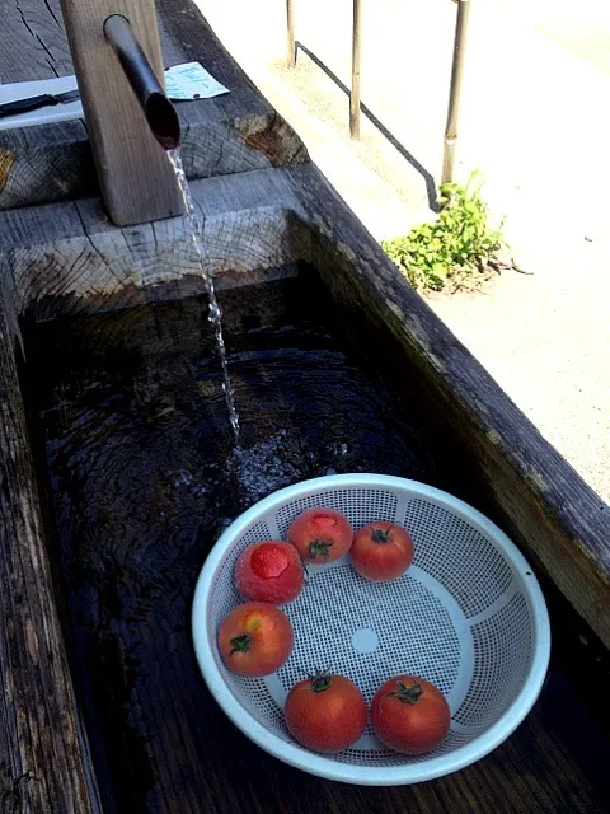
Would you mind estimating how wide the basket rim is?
Best guess: 1.2 feet.

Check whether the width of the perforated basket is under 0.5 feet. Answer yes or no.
no

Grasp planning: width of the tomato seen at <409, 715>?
Something like 0.3 feet.

